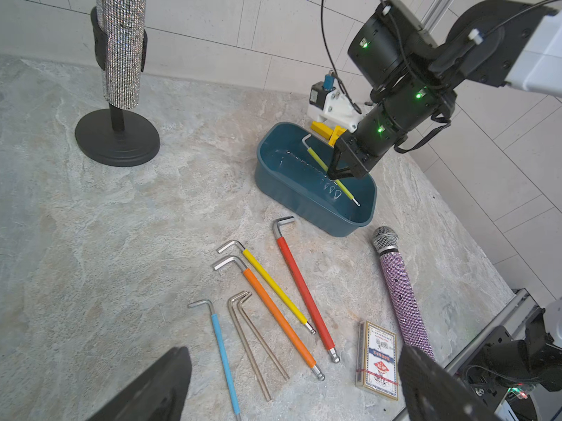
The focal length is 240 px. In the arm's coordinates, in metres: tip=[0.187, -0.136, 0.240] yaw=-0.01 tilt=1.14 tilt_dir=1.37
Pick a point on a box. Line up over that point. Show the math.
Box: at (377, 344)
Spot straight below the gripper: (218, 385)
Gap right in the picture ~ 0.221 m
Gap up in the picture ~ 0.052 m
Picture right, in the arm's axes = (cos(yaw), sin(yaw)) = (cos(-0.01), sin(-0.01)) = (1.000, -0.010)
Picture up, in the arm's axes = (-sin(yaw), cos(yaw)) = (0.010, 1.000)
Move = gap right * picture right + gap up * picture up = 0.221 * (1.000, -0.010) + 0.052 * (0.010, 1.000) = (0.222, 0.050) m
Target = tip + move = (0.187, -0.136) + (0.222, 0.050) = (0.409, -0.086) m
Distance to move = sqrt(0.222**2 + 0.050**2) = 0.228 m
Lined up already (within 0.02 m)? 0.228 >= 0.02, so no
